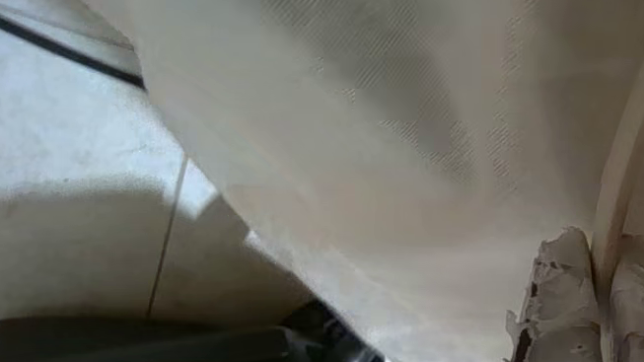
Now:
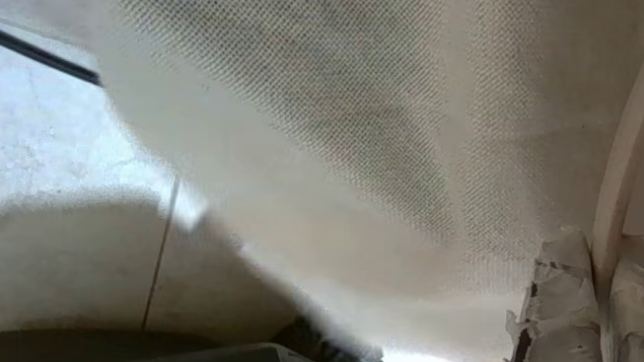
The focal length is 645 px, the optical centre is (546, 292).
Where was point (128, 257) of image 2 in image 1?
[134, 246]
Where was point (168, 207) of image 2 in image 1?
[173, 196]
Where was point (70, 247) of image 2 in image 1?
[76, 235]
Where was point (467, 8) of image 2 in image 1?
out of view
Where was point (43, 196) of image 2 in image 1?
[50, 184]
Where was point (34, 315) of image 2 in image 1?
[40, 303]
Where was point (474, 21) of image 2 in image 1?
out of view
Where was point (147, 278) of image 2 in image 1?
[152, 266]
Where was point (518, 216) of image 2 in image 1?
[536, 161]
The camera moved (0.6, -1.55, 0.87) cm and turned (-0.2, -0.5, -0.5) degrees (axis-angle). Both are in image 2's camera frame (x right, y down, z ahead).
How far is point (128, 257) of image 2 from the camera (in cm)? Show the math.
Match in image 1: (134, 246)
Lens distortion: small
Corrected for the turn = (134, 246) rotated by (0.2, 0.5, 0.5) degrees = (142, 240)
Parallax in y = 240 - 257 = -17 px
Pixels from centre = 240 - 292 = -52 px
Depth = (focal length * move down - pixels from centre * move ahead) / parallax = (645 * (-1.55) - (-52) * 0.87) / (-17) = (-999.75 - (-45.24)) / (-17) = -954.51 / (-17) = 56.1 cm
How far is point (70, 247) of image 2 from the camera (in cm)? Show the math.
Match in image 1: (76, 235)
Lens distortion: small
Corrected for the turn = (76, 235) rotated by (0.2, 0.5, 0.5) degrees = (85, 229)
Parallax in y = 229 - 247 = -18 px
Pixels from centre = 229 - 292 = -63 px
Depth = (focal length * move down - pixels from centre * move ahead) / parallax = (645 * (-1.55) - (-63) * 0.87) / (-18) = (-999.75 - (-54.81)) / (-18) = -944.94 / (-18) = 52.5 cm
